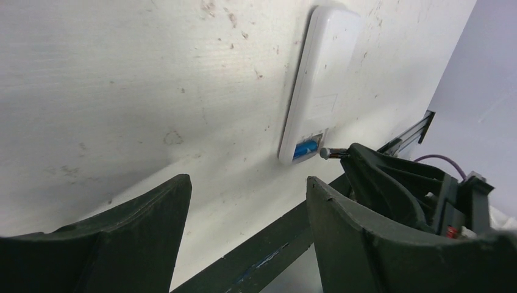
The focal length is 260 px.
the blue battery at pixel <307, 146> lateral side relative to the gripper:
right
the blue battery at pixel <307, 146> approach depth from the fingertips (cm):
8.1
